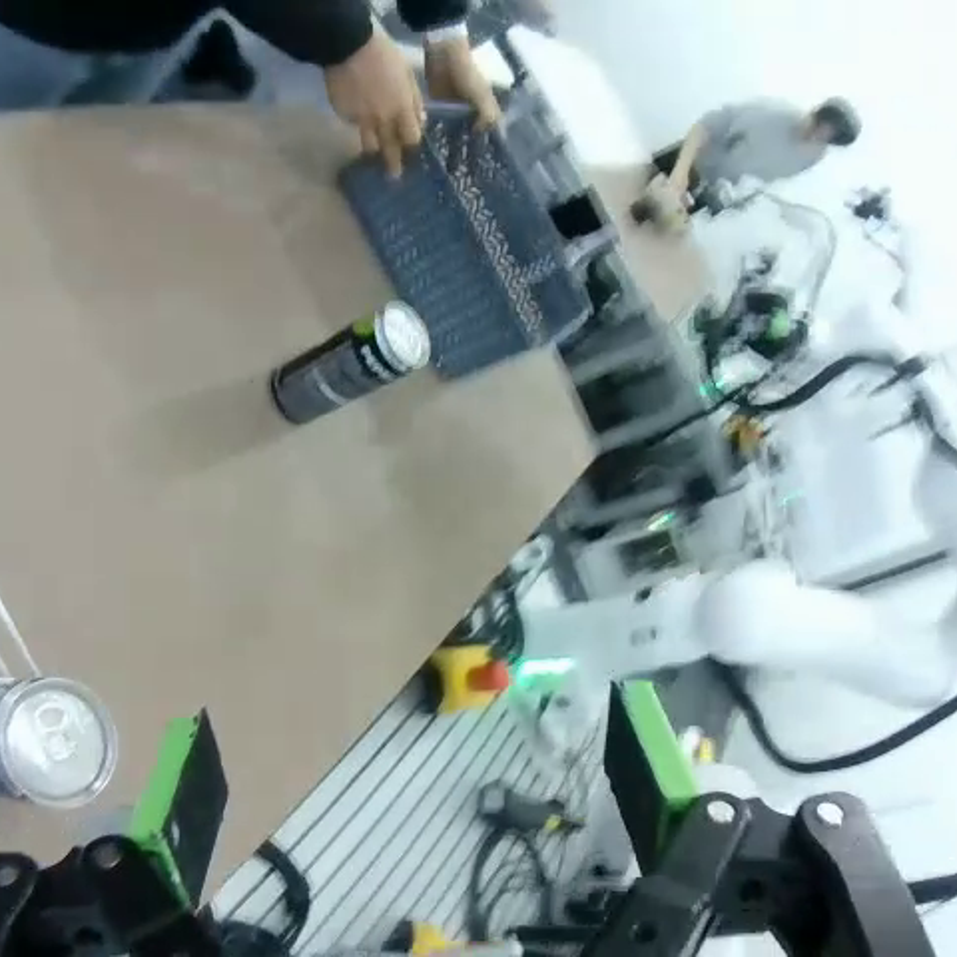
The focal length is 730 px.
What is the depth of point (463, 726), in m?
0.902
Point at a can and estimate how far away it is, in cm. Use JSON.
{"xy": [383, 347], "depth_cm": 54.1}
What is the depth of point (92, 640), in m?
0.436
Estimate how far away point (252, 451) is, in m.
0.583
